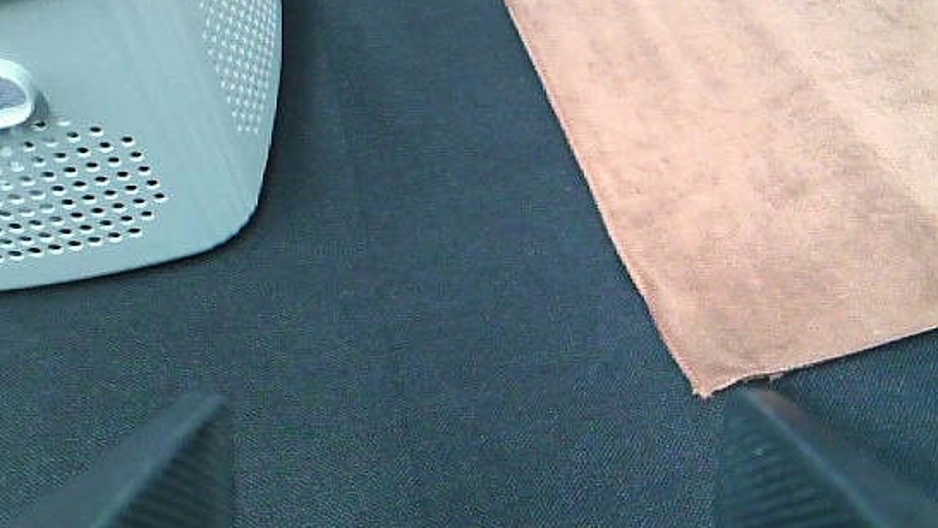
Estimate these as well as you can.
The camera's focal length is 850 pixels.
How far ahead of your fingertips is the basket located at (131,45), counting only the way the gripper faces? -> Approx. 0.256m.
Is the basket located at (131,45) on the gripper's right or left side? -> Left for the basket located at (131,45).
